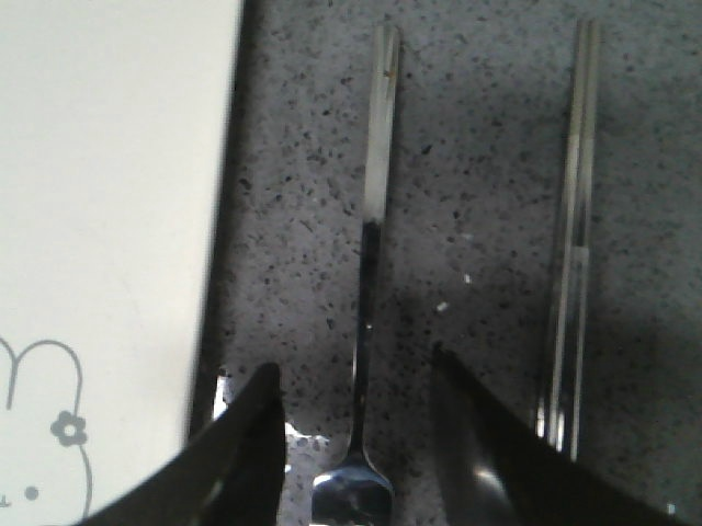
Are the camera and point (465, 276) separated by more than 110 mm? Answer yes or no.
Yes.
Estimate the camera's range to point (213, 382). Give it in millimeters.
That's 177 mm.
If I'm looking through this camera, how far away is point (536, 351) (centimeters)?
The depth is 17.4 cm.
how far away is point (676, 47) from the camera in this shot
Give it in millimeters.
About 179 mm.
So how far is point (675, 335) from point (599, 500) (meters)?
They're about 0.131 m apart.
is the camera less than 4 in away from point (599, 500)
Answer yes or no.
Yes.
